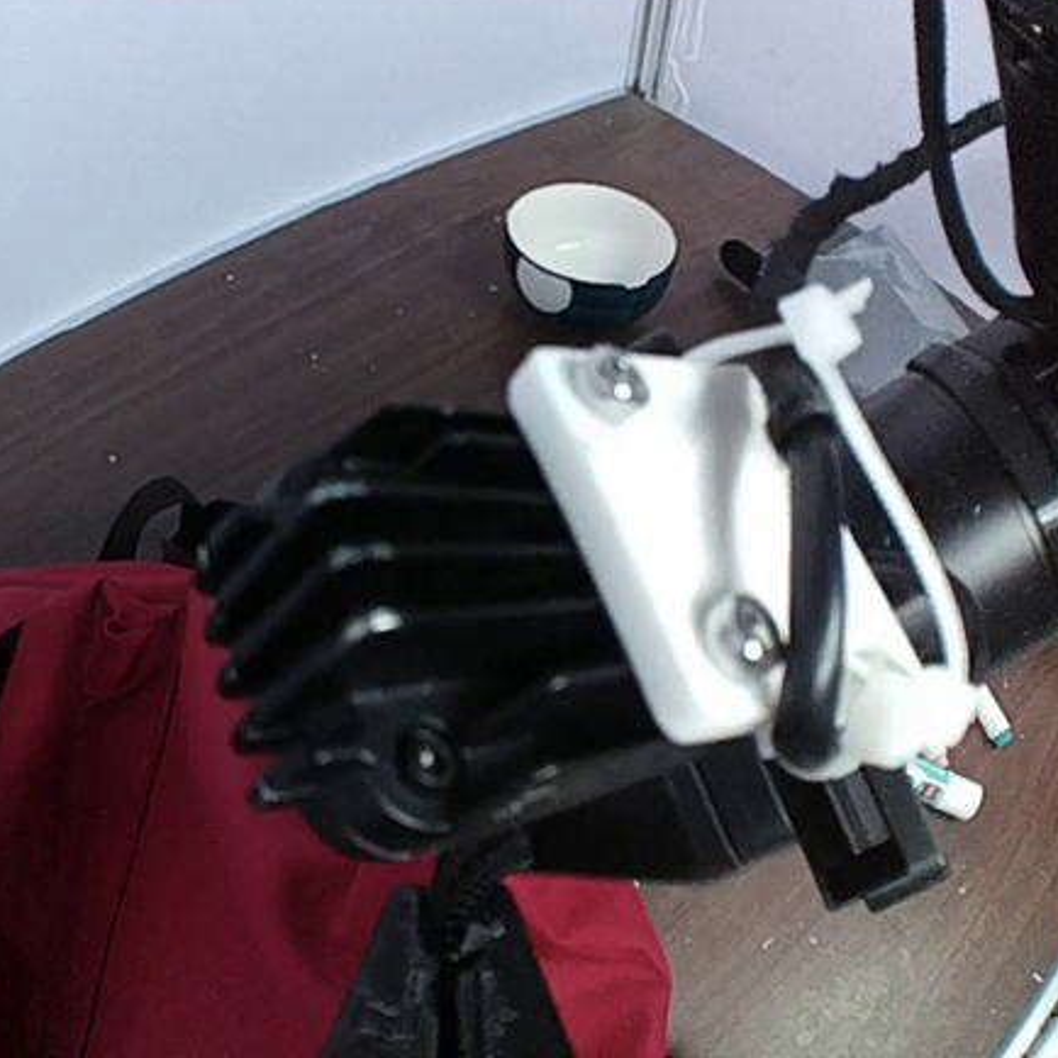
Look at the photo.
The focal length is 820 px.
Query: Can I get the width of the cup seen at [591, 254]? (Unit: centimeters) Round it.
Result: 11 centimeters
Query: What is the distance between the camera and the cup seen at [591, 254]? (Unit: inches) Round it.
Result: 20 inches
